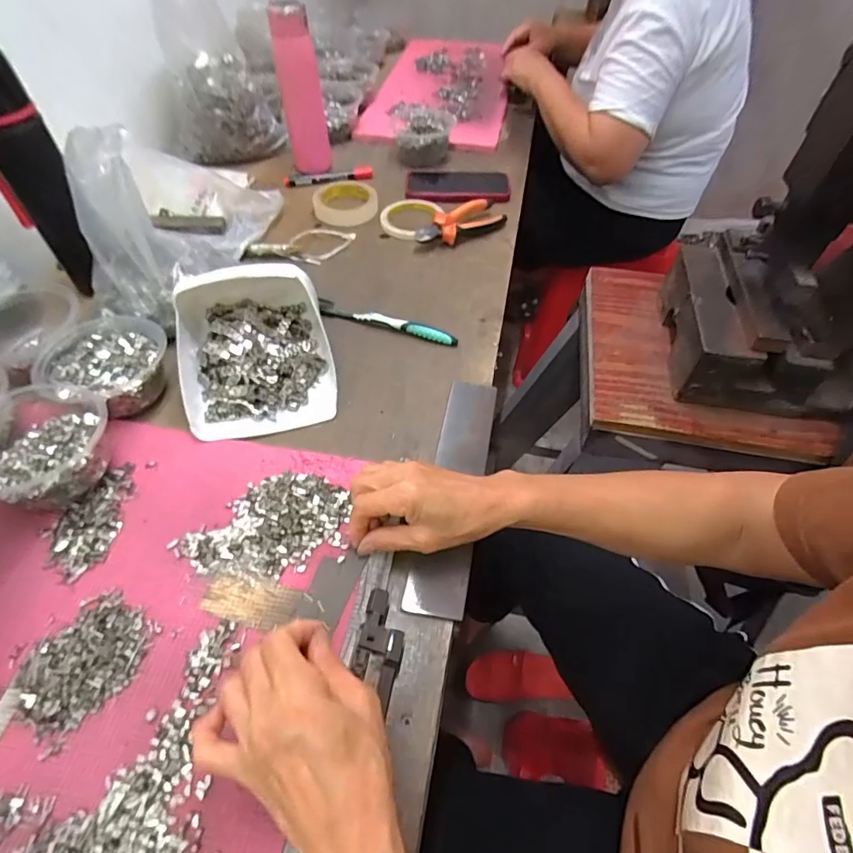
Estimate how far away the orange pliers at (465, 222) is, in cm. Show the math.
Edges: (414, 239), (491, 205)
Actual size parallel to the image plane ≈ 12.2 cm
Size in pixels = sqrt((491 - 414)^2 + (239 - 205)^2) = 84 px
Focal length ≈ 480 px
Distance from the camera = focal length * actual size / size in pixels = 480 * 12.2 / 84 = 69.7 cm
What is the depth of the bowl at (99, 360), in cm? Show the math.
Edges: (31, 372), (165, 371)
Actual size parallel to the image plane ≈ 13.8 cm
Size in pixels = sqrt((165 - 31)^2 + (372 - 371)^2) = 134 px
Distance from the camera = focal length * actual size / size in pixels = 480 * 13.8 / 134 = 49.4 cm
